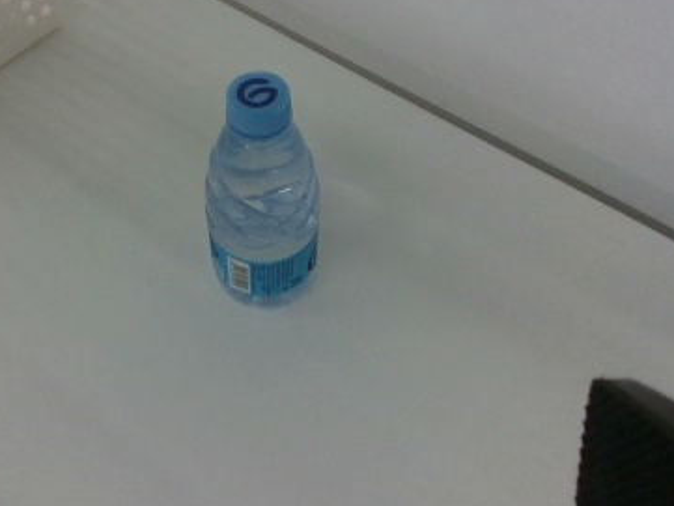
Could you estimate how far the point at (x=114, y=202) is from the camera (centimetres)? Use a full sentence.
The point at (x=114, y=202) has a depth from the camera of 55.2 centimetres.

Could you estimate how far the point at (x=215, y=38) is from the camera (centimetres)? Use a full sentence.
The point at (x=215, y=38) has a depth from the camera of 64.8 centimetres.

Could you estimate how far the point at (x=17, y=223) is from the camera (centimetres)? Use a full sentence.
The point at (x=17, y=223) has a depth from the camera of 53.5 centimetres.

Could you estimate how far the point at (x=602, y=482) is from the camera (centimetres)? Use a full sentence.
The point at (x=602, y=482) has a depth from the camera of 11.7 centimetres.

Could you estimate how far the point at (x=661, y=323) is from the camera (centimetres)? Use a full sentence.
The point at (x=661, y=323) has a depth from the camera of 54.8 centimetres.

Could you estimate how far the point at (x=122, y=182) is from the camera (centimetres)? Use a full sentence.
The point at (x=122, y=182) has a depth from the camera of 56.2 centimetres.

